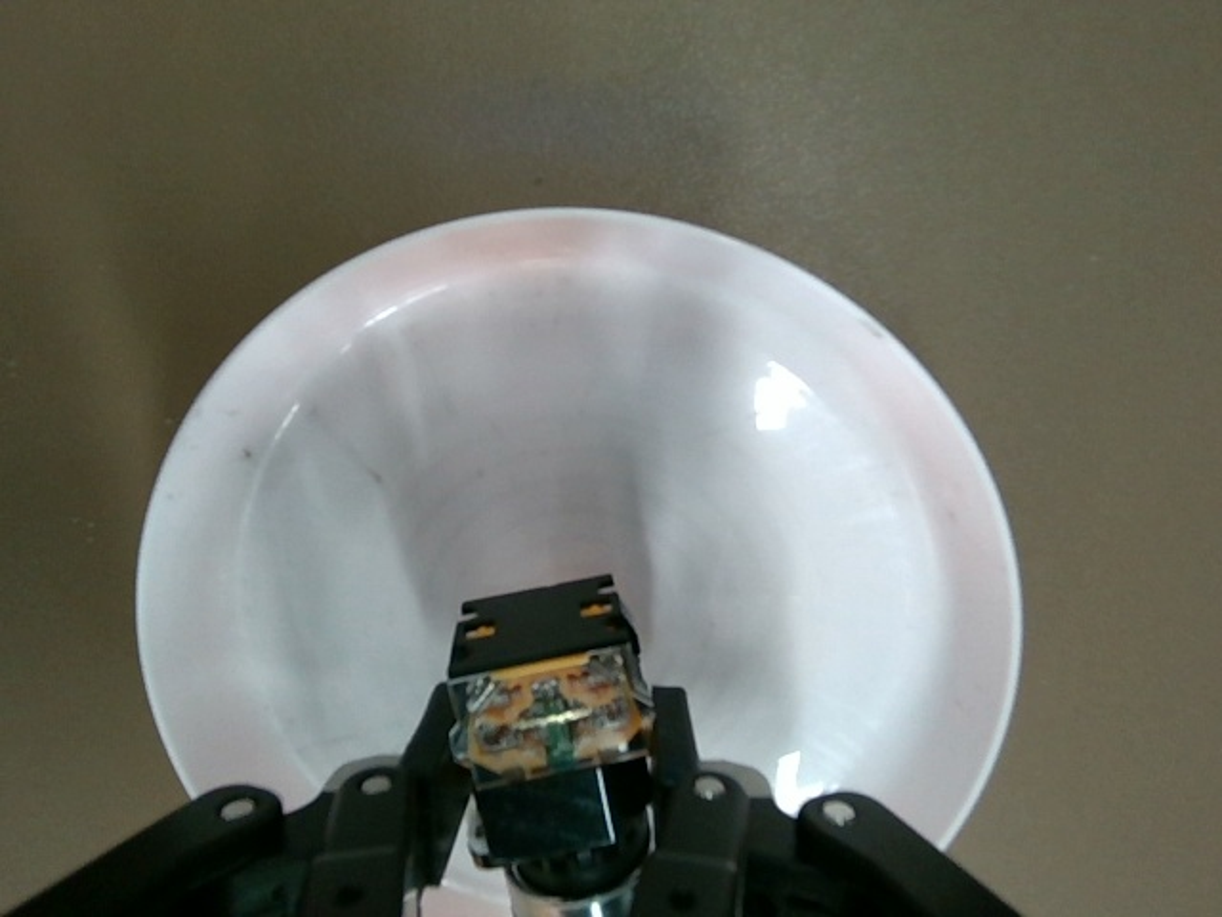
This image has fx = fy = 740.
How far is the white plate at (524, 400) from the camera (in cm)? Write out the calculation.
Physical size ≈ 17.4 cm
Edges: (155, 492), (1011, 540)
Size in the image = √((1011 − 155)² + (540 − 492)²) = 857 px
Distance = focal length × physical size ÷ size in the image = 740 × 17.4 ÷ 857 = 15.0 cm
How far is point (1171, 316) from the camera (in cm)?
15.2
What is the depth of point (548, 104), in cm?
14.5
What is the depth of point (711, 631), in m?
0.167
